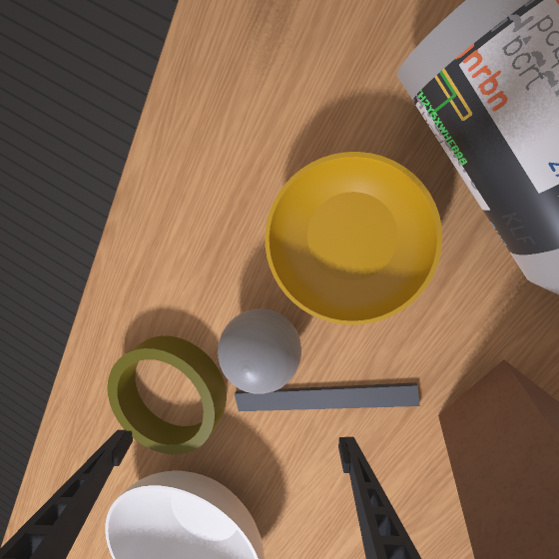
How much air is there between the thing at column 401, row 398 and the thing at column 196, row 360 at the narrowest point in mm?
9 millimeters
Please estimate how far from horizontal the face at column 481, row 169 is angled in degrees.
58 deg
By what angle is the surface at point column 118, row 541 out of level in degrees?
81 deg
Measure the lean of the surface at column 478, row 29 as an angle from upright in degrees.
80 deg
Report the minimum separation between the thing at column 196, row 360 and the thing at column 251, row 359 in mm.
28 millimeters
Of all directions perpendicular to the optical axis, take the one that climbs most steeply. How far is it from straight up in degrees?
69 deg
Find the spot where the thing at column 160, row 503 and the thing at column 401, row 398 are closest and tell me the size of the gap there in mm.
60 millimeters
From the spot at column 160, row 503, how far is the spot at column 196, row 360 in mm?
166 millimeters
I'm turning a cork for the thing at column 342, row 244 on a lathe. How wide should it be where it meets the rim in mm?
97 millimeters
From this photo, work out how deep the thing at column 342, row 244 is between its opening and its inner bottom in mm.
24 millimeters
